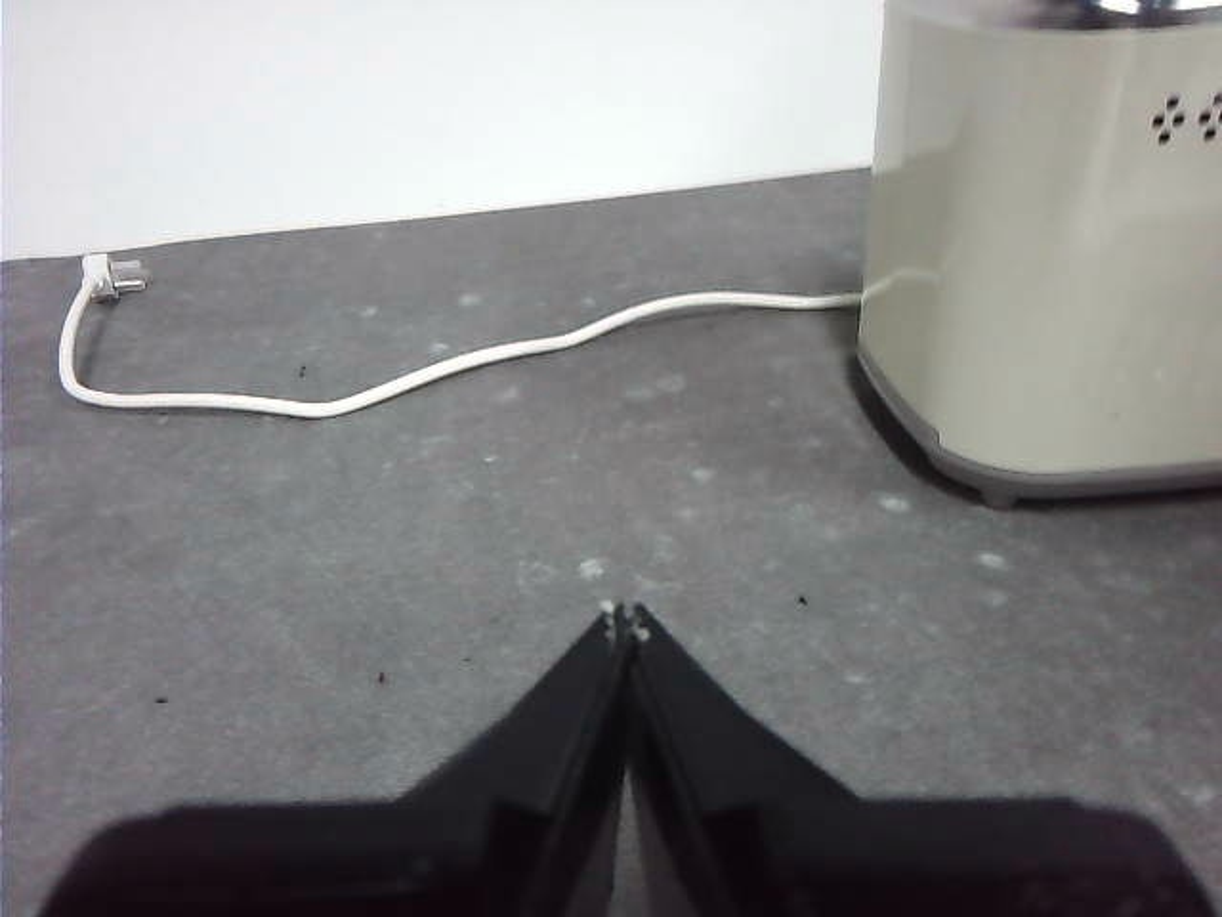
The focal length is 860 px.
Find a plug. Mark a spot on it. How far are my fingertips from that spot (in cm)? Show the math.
Where the fingertips would meet: at (625, 634), depth ≈ 13.3 cm
Plug: at (111, 277), depth ≈ 60.4 cm
Forward = object depth - fingertip depth = 60.4 - 13.3 = 47.1 cm
Right of the fingertips ≈ -35.6 cm
Down from the fingertips ≈ -15.3 cm
Total distance = √(forward² + right² + down²) = √(47.1² + (-35.6)² + (-15.3)²) = 61.0 cm
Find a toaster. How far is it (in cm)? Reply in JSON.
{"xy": [1041, 339], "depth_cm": 29.3}
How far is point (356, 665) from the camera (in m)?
0.294
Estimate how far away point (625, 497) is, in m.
0.364
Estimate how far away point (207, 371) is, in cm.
49.6
